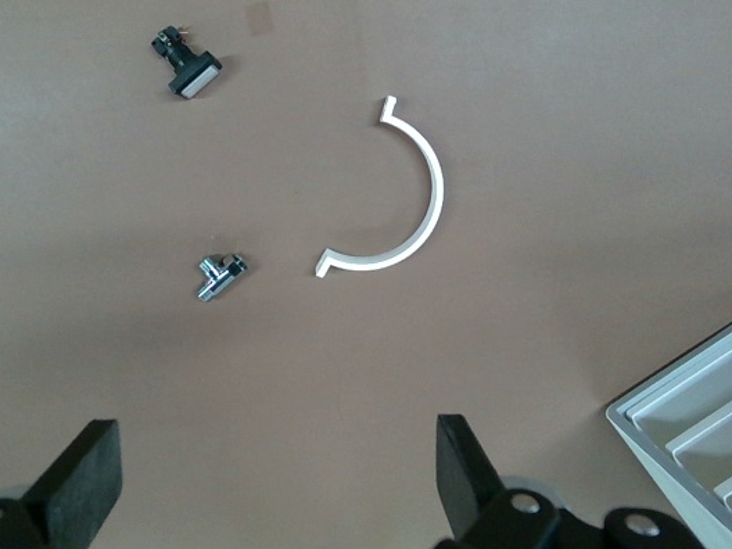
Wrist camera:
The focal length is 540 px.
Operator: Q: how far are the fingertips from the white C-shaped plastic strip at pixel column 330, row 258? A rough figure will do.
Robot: 39 centimeters
